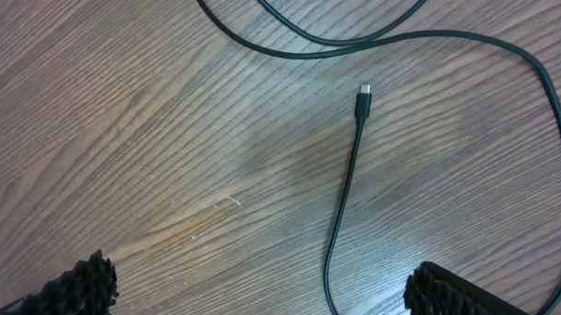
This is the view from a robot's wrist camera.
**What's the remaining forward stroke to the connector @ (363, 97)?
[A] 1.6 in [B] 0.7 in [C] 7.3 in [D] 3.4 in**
C

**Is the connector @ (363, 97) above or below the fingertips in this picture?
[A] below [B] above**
B

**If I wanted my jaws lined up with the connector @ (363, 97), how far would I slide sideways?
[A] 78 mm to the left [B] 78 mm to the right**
B

